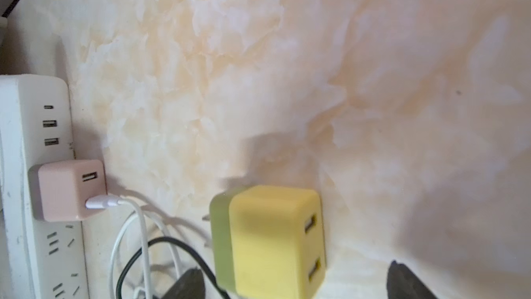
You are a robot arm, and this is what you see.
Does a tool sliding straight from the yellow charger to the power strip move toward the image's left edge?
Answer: yes
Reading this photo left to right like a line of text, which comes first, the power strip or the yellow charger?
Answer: the power strip
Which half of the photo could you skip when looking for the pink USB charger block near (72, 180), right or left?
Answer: right
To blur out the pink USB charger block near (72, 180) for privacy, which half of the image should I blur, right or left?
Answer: left
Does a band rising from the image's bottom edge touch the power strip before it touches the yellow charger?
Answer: no
